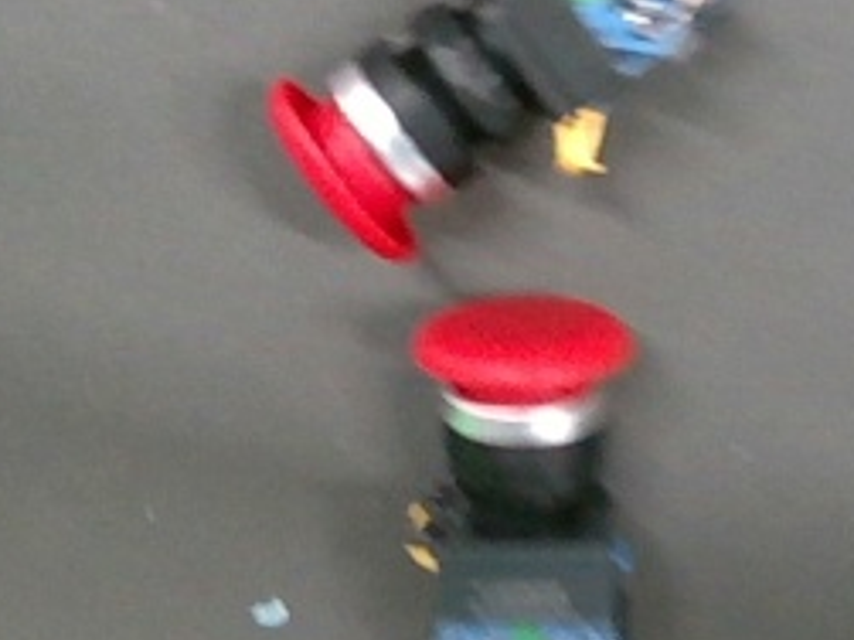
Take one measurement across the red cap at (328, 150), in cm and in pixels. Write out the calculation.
Physical size ≈ 3.8 cm
Edges: (274, 83), (414, 258)
Apparent size = sqrt((414 - 274)^2 + (258 - 83)^2) = 224 px
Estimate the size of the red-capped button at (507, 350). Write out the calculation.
Physical size ≈ 3.8 cm
Edges: (413, 350), (634, 350)
Apparent size = 634 - 413 = 221 px
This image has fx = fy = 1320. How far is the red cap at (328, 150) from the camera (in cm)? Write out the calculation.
Distance from the camera = focal length * physical size / apparent size = 1320 * 3.8 / 224 = 22.4 cm
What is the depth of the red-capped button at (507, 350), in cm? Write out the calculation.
Distance from the camera = focal length * physical size / apparent size = 1320 * 3.8 / 221 = 22.7 cm
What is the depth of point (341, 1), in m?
0.244
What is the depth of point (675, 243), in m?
0.250
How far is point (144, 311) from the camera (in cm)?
25.6
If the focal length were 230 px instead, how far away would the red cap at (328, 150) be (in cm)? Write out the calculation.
Distance from the camera = focal length * physical size / apparent size = 230 * 3.8 / 224 = 3.9 cm
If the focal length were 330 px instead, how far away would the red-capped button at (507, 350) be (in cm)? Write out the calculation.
Distance from the camera = focal length * physical size / apparent size = 330 * 3.8 / 221 = 5.7 cm
